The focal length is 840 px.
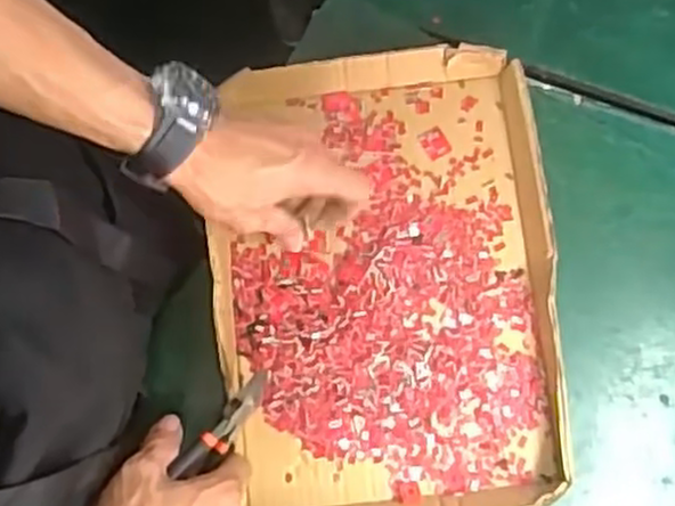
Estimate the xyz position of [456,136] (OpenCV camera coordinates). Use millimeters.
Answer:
(91, -89, 633)

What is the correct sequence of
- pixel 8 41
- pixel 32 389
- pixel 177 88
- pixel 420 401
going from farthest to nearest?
pixel 420 401 → pixel 177 88 → pixel 8 41 → pixel 32 389

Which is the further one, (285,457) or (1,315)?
(285,457)

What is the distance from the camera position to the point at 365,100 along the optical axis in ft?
2.11

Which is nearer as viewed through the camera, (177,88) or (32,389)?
(32,389)

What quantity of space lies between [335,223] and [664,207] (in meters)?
0.24

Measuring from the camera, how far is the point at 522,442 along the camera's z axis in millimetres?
594

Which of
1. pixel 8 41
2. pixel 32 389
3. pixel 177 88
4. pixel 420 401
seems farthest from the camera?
pixel 420 401

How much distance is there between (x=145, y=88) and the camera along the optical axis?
48.3 cm

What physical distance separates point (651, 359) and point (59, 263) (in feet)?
1.34

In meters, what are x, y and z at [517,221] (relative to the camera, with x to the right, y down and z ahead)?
(0.133, -0.023, 0.619)

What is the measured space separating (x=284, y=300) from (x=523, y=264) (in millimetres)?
177

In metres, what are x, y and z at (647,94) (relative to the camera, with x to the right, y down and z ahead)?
(0.239, -0.122, 0.635)

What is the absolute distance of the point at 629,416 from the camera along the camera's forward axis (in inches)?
23.52

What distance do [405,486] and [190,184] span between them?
0.845 feet

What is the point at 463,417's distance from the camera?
1.959 ft

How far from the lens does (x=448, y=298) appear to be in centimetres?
61.2

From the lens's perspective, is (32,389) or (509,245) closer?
(32,389)

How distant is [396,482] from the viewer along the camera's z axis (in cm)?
59.3

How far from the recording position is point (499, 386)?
0.60 metres

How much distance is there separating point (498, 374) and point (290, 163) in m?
0.22

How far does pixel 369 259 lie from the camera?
2.029 feet

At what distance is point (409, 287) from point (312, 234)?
0.269 feet
